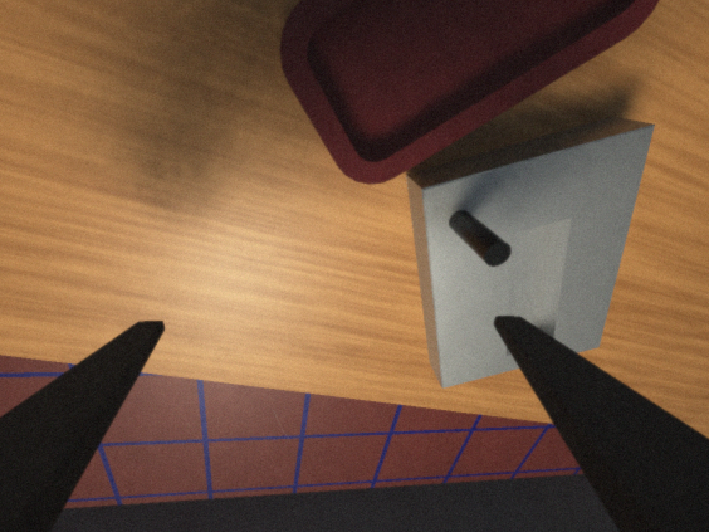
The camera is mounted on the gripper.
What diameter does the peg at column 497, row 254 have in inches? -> 0.3
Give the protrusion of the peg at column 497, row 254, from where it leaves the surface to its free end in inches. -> 1.0
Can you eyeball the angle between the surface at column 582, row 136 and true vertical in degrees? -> 0
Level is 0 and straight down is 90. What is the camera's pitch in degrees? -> 56
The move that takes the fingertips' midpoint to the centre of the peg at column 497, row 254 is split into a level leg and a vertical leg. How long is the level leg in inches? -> 2.1
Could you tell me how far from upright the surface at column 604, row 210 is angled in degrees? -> 90
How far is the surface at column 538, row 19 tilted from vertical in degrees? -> 90
